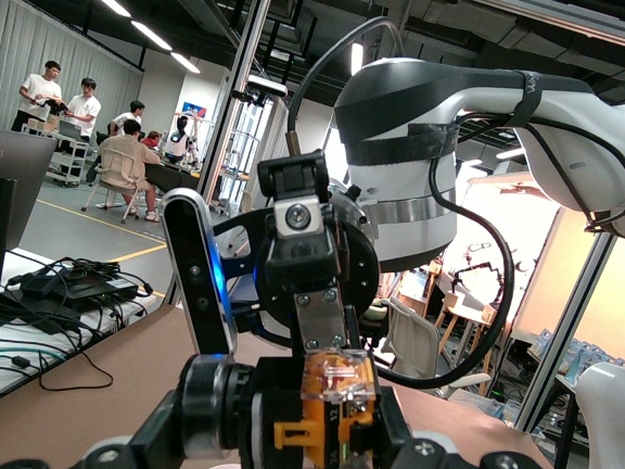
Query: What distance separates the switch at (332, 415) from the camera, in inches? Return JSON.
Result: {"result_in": 5.0}
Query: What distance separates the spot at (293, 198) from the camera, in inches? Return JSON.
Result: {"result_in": 7.5}
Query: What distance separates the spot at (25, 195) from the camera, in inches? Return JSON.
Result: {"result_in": 43.4}
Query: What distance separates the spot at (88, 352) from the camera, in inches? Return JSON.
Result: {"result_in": 37.5}
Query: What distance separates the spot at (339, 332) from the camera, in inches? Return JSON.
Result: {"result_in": 6.9}
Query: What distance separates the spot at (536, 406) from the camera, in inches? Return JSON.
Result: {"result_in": 52.9}
